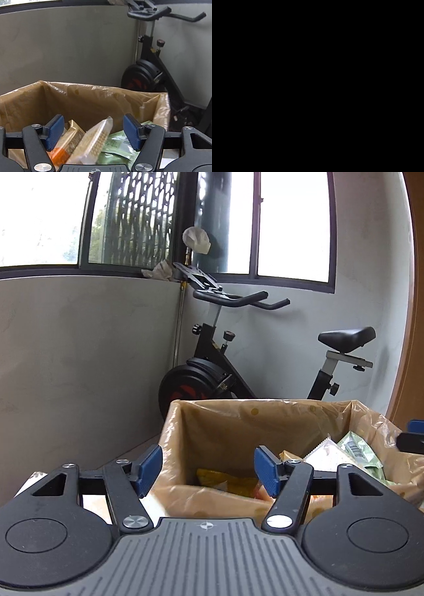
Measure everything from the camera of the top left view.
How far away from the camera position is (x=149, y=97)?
289 millimetres

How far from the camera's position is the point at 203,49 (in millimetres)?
988

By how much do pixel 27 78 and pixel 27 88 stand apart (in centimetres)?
82.9

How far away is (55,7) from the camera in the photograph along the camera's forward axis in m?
1.06

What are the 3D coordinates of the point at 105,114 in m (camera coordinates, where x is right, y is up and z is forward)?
(0.000, -0.054, 0.328)

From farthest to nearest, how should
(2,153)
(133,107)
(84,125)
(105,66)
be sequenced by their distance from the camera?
1. (105,66)
2. (84,125)
3. (133,107)
4. (2,153)

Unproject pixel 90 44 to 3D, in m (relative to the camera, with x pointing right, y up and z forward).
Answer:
(-0.117, 0.312, 1.281)

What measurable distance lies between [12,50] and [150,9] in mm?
948

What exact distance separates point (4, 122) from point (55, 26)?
3.114ft

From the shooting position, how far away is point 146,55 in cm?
111.5

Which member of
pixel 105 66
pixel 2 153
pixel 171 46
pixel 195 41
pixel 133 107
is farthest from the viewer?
pixel 105 66

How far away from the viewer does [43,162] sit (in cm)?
6.1

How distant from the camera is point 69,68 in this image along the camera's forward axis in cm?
124.8

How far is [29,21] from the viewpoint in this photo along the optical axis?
999mm

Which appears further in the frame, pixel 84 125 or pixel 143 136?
pixel 84 125

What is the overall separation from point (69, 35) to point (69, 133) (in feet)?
3.35

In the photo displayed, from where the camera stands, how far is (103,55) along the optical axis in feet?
4.49

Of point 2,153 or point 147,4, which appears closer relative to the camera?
point 2,153

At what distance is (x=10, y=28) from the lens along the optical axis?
3.115 feet

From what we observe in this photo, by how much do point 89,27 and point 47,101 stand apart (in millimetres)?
961

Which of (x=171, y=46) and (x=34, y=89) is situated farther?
(x=171, y=46)

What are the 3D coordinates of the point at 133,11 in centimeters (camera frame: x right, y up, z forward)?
(16.4, 42.2, 90.5)

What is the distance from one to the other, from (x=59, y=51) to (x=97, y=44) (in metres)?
0.31
